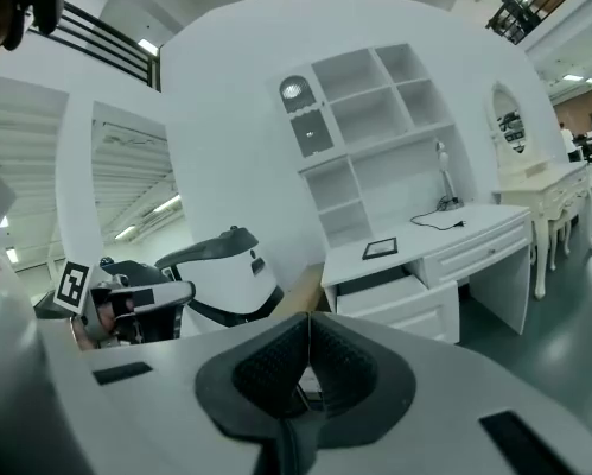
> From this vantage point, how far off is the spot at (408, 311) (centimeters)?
about 40 cm
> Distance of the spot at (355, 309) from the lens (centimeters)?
about 67 cm
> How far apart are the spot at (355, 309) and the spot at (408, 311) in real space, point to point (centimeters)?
about 29 cm
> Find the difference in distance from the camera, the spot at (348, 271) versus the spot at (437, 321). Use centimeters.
about 30 cm
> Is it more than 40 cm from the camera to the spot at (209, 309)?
yes
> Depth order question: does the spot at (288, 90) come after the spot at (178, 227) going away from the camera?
no
